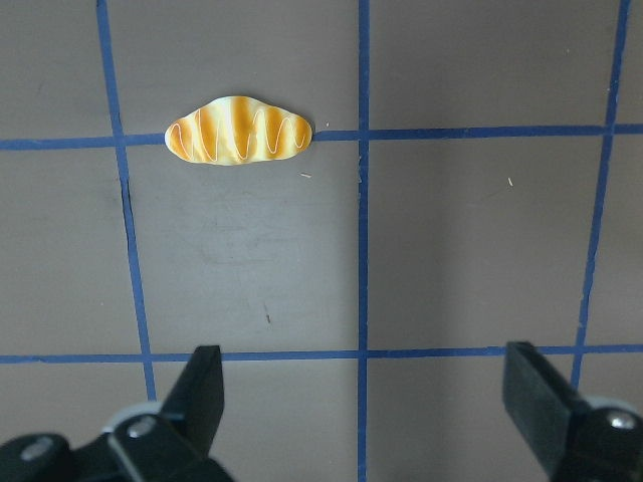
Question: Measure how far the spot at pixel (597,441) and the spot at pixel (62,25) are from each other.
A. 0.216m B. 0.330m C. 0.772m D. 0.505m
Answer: D

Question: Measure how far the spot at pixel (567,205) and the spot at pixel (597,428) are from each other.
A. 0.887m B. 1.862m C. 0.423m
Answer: C

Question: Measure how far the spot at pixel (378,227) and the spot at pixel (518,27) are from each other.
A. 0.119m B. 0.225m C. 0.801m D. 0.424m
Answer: B

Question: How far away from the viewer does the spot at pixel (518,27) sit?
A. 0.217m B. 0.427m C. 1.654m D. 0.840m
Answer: B

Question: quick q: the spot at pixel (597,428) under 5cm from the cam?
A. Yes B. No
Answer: B

